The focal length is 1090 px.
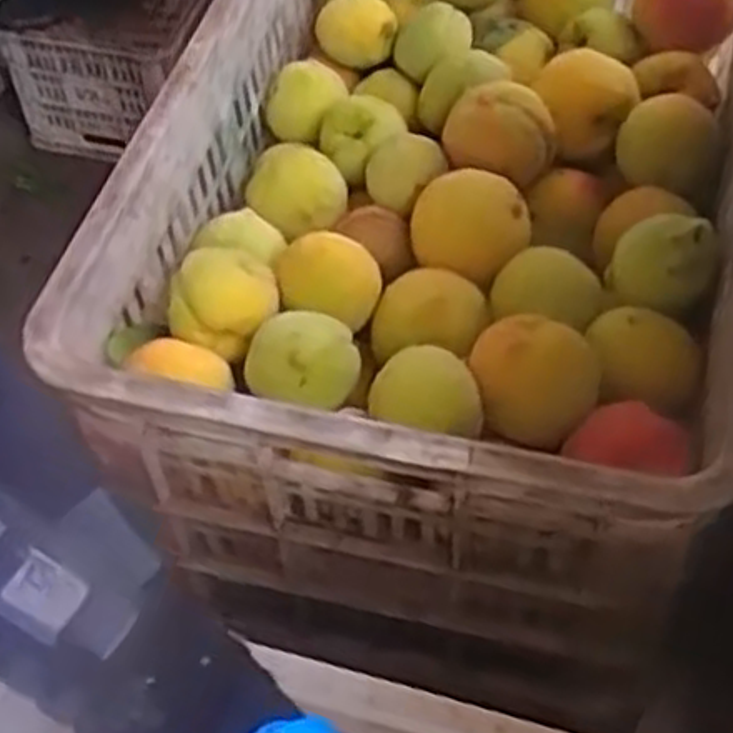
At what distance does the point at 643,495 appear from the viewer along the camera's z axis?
482mm

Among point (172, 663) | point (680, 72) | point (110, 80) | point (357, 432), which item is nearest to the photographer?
point (172, 663)

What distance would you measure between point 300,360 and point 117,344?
0.109 m

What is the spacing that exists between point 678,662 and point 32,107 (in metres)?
1.849

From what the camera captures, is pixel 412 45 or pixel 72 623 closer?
pixel 72 623

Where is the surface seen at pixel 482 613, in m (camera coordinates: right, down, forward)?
(0.066, 0.141, 0.631)

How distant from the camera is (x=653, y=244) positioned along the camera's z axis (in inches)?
23.33

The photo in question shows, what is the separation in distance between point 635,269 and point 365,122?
0.745 ft

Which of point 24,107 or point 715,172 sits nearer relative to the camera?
point 715,172

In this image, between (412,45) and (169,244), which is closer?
(169,244)

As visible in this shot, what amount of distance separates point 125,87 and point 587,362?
1585 mm

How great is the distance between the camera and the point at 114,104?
79.28 inches

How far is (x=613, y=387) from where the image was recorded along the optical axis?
0.572 metres

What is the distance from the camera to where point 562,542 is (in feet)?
1.838

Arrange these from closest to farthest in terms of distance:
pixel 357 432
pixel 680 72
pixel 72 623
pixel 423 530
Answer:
pixel 72 623 < pixel 357 432 < pixel 423 530 < pixel 680 72

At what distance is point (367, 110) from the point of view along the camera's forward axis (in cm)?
74.1

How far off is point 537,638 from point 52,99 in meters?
1.715

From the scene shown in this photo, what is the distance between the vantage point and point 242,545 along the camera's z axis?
64.8 cm

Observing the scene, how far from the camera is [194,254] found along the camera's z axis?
2.104ft

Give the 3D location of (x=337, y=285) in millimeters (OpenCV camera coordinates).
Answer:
(-17, -48, 646)

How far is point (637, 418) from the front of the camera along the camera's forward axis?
578 mm

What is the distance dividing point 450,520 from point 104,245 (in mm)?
243

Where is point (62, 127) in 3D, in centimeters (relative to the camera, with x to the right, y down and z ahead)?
(-59.1, -46.5, 210.8)
